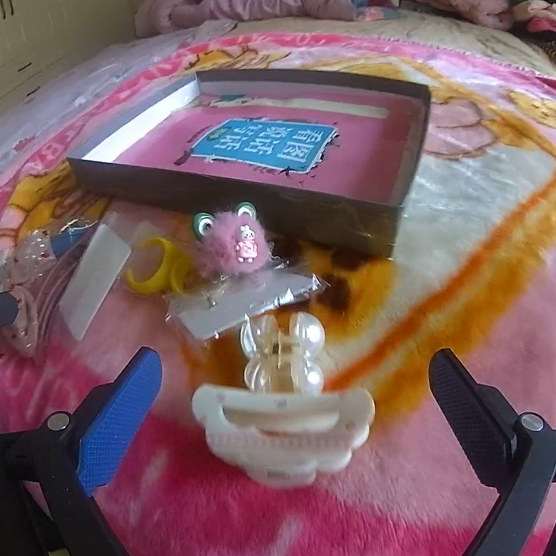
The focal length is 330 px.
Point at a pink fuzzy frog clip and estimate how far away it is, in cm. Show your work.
Pixel: (234, 245)
Edges: (198, 249), (263, 233)
Size in the image = sqrt((263 - 198)**2 + (249 - 233)**2) = 67 px
Actual size ~ 3.4 cm
Distance from the camera = focal length * actual size / size in the image = 330 * 3.4 / 67 = 16.7 cm
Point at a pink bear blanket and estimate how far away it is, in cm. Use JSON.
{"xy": [550, 255], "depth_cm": 17.4}
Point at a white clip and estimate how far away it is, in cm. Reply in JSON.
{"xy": [285, 439], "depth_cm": 11.6}
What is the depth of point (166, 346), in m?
0.170
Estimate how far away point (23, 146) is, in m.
0.443
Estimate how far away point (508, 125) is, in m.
0.311
